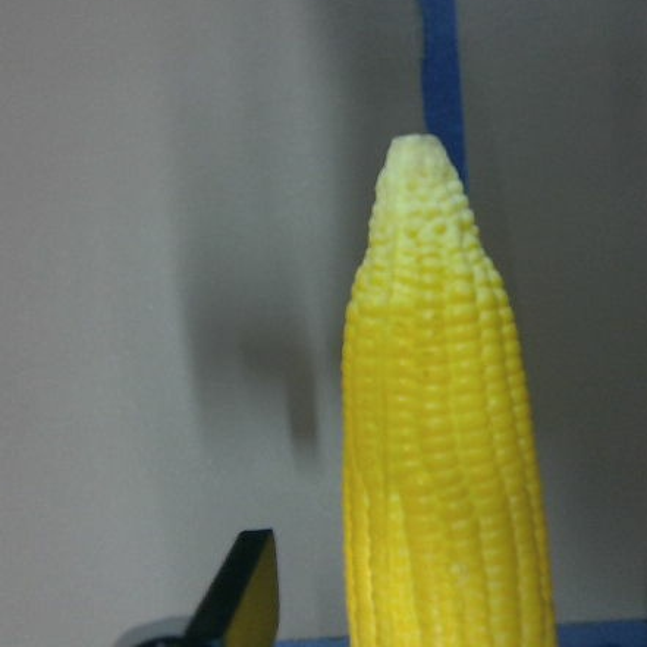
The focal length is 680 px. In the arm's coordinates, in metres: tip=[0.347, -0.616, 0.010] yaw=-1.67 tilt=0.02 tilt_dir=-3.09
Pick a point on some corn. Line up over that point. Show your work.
Corn: pixel (446, 558)
Spot straight below the gripper: (479, 541)
Error right in the image ≈ -0.008 m
Error up in the image ≈ 0.011 m (measured in the arm's xy plane; from this camera angle, the point appears below the landing spot)
Image right, in the arm's axes = (cos(yaw), sin(yaw)) = (cos(-1.67), sin(-1.67)) = (-0.099, -0.995)
Image up, in the arm's axes = (-sin(yaw), cos(yaw)) = (0.995, -0.099)
Move = error right · image right + error up · image up = -0.008 · (-0.099, -0.995) + 0.011 · (0.995, -0.099) = (0.012, 0.007) m
Target = tip + move = (0.347, -0.616) + (0.012, 0.007) = (0.359, -0.609) m
Distance to move = √(0.012² + 0.007²) = 0.014 m
Already lined up (within 0.02 m)? 0.014 < 0.02, so yes
